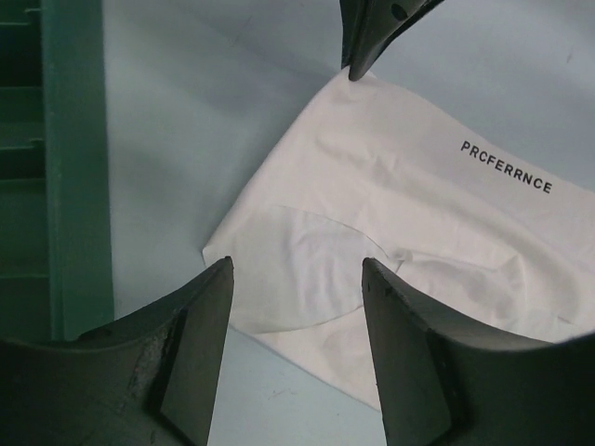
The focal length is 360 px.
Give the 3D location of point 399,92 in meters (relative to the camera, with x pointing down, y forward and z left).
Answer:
(-0.097, 0.264, -0.072)

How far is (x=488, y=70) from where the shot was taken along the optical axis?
10.81 inches

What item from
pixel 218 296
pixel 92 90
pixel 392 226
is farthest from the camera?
pixel 392 226

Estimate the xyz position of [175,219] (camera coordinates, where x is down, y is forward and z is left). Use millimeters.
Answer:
(-4, 239, 83)

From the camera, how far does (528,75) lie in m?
0.28

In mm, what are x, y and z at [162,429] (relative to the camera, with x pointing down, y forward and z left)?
(44, 78, 30)

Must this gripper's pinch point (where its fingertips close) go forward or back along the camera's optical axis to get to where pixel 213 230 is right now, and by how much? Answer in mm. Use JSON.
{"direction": "forward", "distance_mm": 92}

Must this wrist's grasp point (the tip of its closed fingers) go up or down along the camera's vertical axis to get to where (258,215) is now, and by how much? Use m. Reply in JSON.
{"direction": "up", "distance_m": 0.025}

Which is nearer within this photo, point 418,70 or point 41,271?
point 41,271

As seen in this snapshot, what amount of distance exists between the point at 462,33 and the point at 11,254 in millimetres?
347

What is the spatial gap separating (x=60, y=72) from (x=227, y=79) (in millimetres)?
110

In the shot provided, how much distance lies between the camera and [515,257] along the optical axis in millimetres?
266

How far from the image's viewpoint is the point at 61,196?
15.3 cm

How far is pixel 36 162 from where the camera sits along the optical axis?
0.19m

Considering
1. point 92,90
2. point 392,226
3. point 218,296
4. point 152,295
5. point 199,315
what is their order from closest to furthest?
point 199,315, point 218,296, point 92,90, point 152,295, point 392,226

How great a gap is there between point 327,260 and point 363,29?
0.14m

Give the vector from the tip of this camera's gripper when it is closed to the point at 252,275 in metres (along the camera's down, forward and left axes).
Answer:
(0.015, 0.093, 0.030)

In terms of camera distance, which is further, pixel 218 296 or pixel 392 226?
pixel 392 226

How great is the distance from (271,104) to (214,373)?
18.8cm

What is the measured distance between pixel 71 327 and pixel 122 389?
0.12m

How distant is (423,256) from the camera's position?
0.26m

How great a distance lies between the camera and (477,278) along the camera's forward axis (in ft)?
0.86

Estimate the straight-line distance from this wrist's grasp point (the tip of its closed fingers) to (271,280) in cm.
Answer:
9.8

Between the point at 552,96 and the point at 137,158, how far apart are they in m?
0.31

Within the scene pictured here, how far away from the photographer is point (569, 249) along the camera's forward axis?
10.75 inches

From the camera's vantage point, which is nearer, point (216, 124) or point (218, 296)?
point (218, 296)

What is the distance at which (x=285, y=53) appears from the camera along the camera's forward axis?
0.837ft
